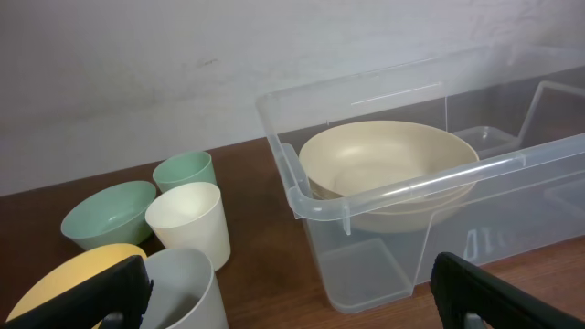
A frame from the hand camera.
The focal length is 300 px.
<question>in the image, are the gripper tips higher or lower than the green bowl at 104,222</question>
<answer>lower</answer>
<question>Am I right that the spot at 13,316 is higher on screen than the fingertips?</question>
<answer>no</answer>
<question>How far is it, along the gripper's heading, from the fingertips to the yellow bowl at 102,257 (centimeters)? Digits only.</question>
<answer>16.8</answer>
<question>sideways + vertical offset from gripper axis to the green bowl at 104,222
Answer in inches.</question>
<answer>10.9 to the left and 7.6 down</answer>
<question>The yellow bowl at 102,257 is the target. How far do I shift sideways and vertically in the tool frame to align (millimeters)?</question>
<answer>204 to the left and 155 down</answer>
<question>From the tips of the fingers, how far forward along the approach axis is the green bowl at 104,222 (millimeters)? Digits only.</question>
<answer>280</answer>
